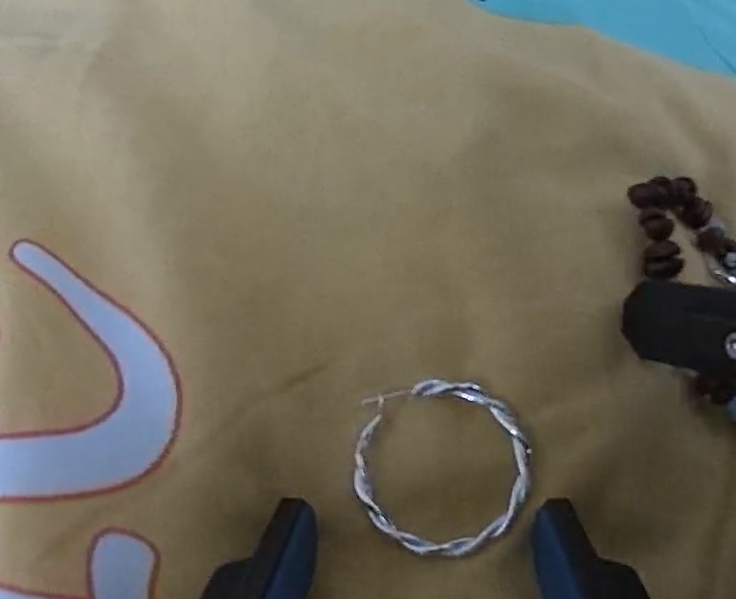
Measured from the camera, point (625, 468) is 115mm away.
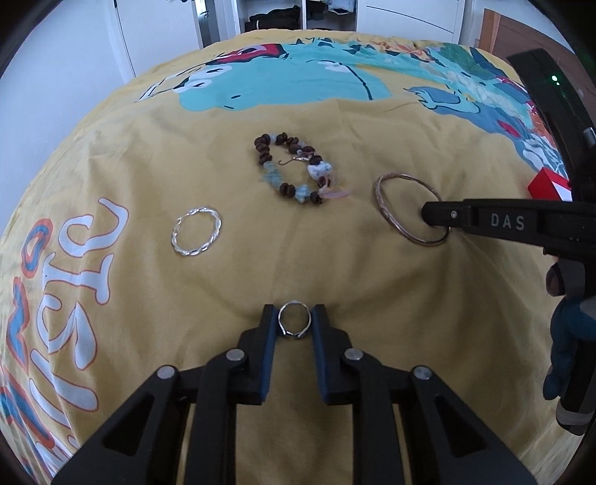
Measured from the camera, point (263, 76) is 279mm away.
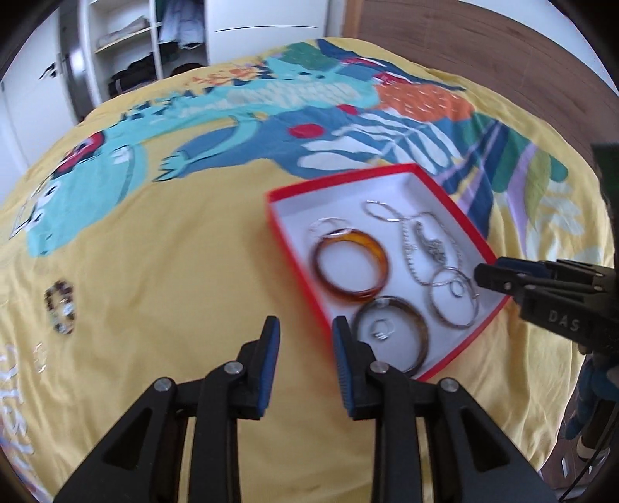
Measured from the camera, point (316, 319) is 191mm away.
